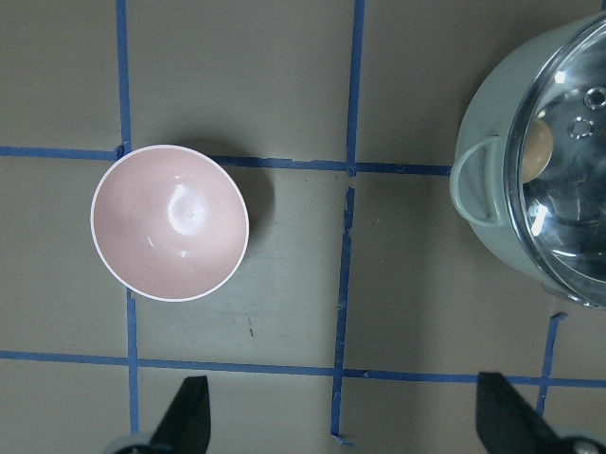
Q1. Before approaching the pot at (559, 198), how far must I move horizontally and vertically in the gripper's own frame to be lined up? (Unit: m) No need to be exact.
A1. 0.23m right / 0.06m up

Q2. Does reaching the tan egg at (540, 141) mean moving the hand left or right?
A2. right

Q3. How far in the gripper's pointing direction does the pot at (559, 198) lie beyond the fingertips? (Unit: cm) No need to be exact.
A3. 28cm

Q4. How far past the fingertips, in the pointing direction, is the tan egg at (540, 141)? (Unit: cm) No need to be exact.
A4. 24cm

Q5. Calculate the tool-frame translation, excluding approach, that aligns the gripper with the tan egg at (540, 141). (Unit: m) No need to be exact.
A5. 0.19m right / 0.11m up

